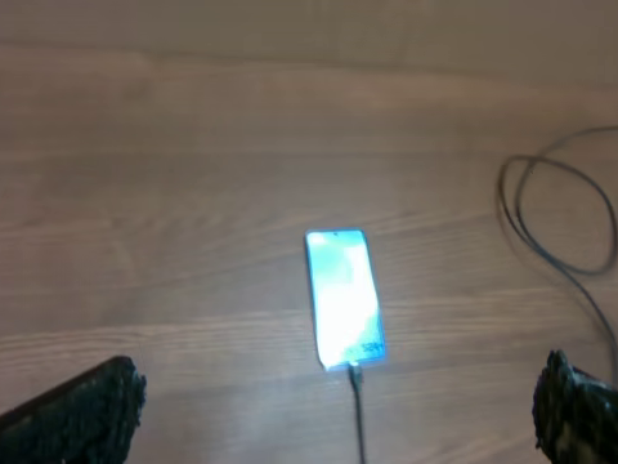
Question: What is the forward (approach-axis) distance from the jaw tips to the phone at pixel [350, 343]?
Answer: About 30.0 cm, forward only.

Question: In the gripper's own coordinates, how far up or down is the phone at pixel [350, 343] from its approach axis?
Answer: Go 24.8 cm down.

